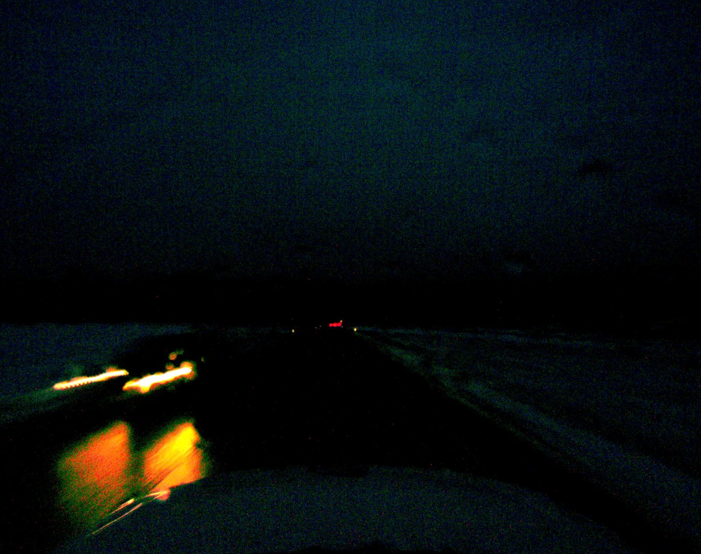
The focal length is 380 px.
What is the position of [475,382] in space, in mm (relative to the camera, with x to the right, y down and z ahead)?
(3638, 3075, 10952)

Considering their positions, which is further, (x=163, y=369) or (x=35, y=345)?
(x=35, y=345)

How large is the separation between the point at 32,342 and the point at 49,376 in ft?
56.9

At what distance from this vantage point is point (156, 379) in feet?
25.0

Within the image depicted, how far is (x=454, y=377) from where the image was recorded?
1125cm

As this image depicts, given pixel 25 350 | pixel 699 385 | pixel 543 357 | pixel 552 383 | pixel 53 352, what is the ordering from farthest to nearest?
1. pixel 543 357
2. pixel 25 350
3. pixel 53 352
4. pixel 699 385
5. pixel 552 383

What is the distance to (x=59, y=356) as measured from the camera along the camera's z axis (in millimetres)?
15158

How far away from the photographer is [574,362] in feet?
77.6

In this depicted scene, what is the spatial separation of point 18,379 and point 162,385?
689 cm

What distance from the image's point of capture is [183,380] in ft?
25.5

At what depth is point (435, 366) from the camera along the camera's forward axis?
14.2 m

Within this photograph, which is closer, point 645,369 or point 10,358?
point 10,358

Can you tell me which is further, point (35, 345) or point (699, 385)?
point (35, 345)

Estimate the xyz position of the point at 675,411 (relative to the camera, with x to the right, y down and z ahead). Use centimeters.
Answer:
(836, 344, 984)

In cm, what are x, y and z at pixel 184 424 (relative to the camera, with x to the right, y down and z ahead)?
(-266, 233, 570)

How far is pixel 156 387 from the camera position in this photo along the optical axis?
7.53 meters

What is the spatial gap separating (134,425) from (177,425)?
2355 mm

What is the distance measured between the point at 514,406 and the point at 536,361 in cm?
1819

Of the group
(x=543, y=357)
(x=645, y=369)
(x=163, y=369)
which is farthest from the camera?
(x=543, y=357)

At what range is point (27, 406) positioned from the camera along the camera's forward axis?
8.58 metres

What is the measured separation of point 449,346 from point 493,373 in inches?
815

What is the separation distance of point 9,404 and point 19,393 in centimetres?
147

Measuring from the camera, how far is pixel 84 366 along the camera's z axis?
13877 mm
